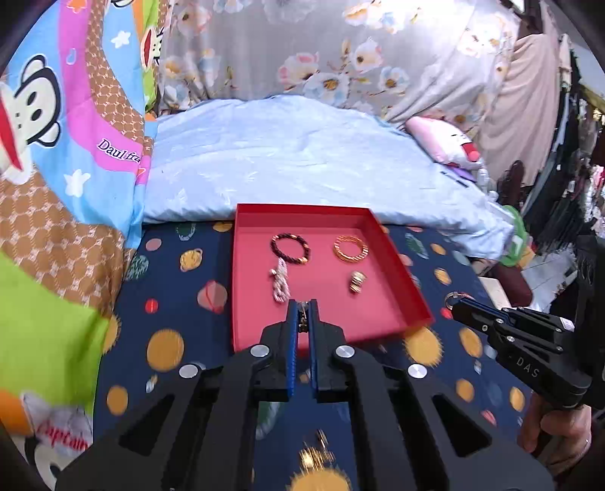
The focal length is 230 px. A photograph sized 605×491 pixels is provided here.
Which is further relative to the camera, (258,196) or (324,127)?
(324,127)

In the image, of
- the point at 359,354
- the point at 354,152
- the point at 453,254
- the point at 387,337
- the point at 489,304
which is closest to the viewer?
the point at 359,354

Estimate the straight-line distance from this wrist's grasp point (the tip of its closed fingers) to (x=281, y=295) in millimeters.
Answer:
174

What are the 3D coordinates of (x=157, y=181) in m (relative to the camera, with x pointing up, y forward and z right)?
(0.128, 0.386, -0.289)

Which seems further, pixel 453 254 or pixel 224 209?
pixel 453 254

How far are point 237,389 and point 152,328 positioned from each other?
24.9 cm

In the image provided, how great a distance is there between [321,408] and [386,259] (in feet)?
0.82

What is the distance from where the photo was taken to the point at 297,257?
36.4 cm

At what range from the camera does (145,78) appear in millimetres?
514

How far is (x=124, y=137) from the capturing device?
0.37 m

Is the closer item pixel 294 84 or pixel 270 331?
pixel 270 331

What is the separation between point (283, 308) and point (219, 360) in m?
0.11

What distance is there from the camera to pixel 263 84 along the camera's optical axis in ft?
2.85

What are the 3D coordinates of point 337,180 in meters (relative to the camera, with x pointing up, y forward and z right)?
(0.147, 0.508, 0.079)

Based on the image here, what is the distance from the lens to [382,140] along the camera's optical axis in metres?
0.90

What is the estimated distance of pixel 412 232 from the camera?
0.48m

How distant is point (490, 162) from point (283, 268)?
143.3cm

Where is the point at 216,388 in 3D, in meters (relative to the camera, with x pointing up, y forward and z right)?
(-0.049, 0.065, -0.029)

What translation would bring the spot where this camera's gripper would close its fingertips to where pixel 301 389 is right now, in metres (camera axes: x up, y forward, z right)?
(-0.122, 0.087, 0.000)

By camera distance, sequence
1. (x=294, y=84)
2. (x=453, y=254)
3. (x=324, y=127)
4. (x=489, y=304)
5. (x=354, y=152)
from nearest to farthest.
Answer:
(x=489, y=304), (x=453, y=254), (x=354, y=152), (x=324, y=127), (x=294, y=84)

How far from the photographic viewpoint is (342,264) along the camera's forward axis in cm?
36.9

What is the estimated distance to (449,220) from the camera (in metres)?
0.51

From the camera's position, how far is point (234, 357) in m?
0.08

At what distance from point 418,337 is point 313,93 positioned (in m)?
1.09

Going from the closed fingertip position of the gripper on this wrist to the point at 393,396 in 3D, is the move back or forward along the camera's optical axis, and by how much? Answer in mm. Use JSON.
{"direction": "back", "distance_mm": 67}

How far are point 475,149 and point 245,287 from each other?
125.7 cm

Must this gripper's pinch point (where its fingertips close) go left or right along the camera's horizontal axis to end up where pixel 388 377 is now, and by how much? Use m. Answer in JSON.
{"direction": "right", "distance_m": 0.030}
